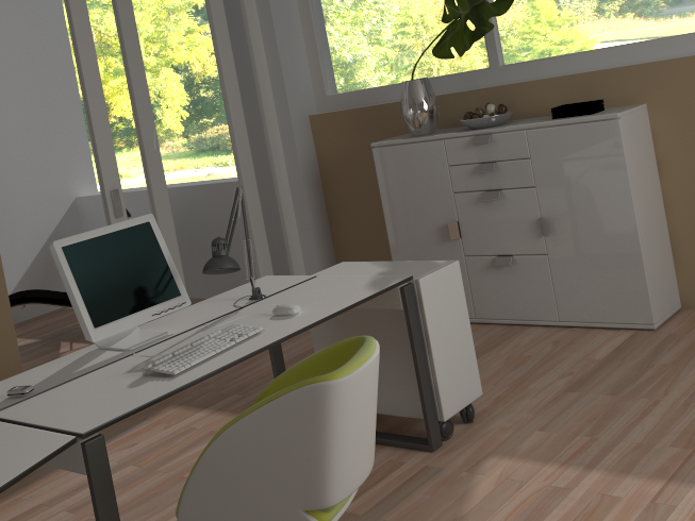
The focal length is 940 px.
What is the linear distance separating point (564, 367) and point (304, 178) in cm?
238

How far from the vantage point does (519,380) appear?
4495 mm

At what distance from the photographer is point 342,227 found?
6402mm

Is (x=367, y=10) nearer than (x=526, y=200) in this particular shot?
No

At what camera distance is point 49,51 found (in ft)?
26.1

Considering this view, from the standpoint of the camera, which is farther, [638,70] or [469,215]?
[469,215]

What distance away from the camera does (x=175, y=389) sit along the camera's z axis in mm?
2814

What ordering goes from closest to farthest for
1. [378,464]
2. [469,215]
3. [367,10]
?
[378,464] → [469,215] → [367,10]

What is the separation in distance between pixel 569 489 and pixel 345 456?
4.17 feet

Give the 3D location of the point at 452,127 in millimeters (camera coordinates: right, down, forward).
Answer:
(636, -806, 5662)

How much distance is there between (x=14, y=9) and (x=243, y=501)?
21.1 feet

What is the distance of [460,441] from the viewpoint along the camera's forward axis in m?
3.92

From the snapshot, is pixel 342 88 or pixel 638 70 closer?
pixel 638 70

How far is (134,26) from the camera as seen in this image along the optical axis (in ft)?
17.3

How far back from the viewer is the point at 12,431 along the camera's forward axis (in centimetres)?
268

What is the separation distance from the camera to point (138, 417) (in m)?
4.87

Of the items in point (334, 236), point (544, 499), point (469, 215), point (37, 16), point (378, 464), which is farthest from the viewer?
point (37, 16)

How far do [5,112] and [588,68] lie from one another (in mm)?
4878

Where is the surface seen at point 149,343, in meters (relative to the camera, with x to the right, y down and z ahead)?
(-0.71, 0.30, 3.40)

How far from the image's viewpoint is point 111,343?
346 centimetres

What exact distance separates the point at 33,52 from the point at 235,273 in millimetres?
3371

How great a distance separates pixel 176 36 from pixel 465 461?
3.13m

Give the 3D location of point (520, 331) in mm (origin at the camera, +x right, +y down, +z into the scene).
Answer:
(924, 366, 5226)
